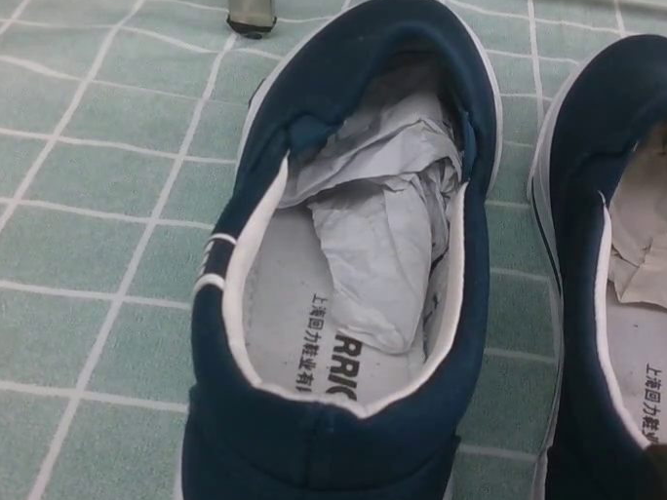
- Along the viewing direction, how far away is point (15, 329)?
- around 282 millimetres
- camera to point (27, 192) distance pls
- around 330 millimetres
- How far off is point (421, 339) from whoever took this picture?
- around 252 millimetres
